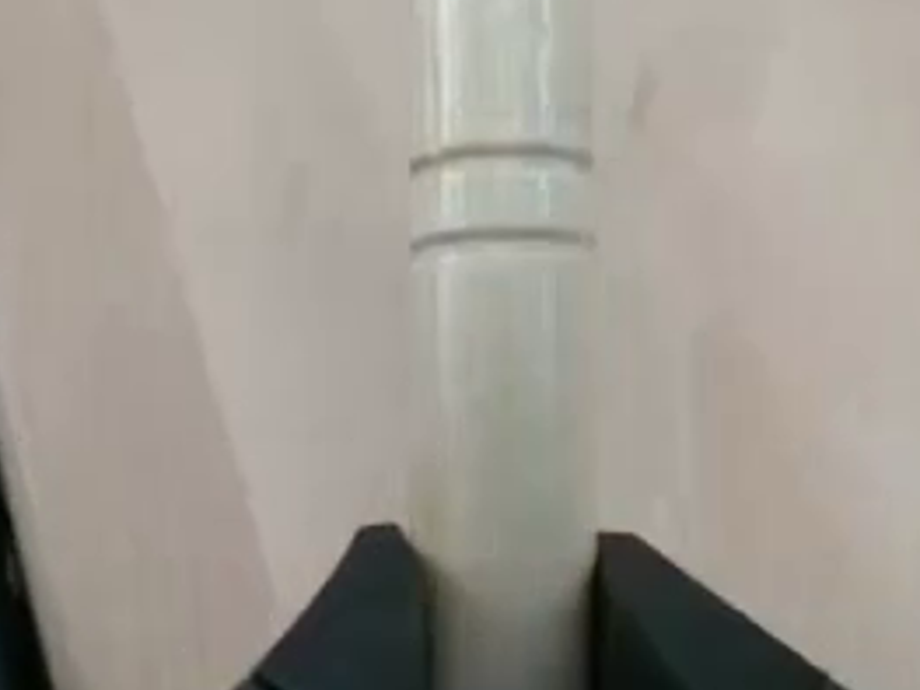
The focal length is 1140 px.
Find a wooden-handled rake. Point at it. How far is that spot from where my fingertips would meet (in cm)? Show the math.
Where the fingertips would meet: pixel (515, 586), depth ~ 10.9 cm
Wooden-handled rake: pixel (505, 292), depth ~ 9.6 cm
Forward = object depth - fingertip depth = 9.6 - 10.9 = -1.3 cm
Right of the fingertips ~ -0.2 cm
Down from the fingertips ~ -2.7 cm
Distance = sqrt(forward**2 + right**2 + down**2) = sqrt((-1.3)**2 + (-0.2)**2 + (-2.7)**2) = 3.0 cm
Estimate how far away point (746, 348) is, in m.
0.193
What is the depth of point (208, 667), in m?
0.207
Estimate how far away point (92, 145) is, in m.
0.236
